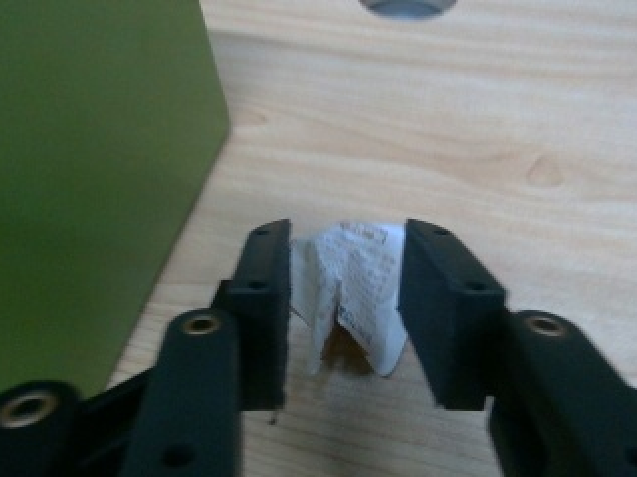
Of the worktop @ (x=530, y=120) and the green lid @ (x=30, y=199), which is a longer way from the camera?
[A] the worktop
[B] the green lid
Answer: [A] the worktop
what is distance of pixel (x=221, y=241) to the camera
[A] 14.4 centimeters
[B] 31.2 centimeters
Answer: [A] 14.4 centimeters
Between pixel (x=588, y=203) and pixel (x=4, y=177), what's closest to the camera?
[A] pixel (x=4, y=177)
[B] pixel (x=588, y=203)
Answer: [A] pixel (x=4, y=177)
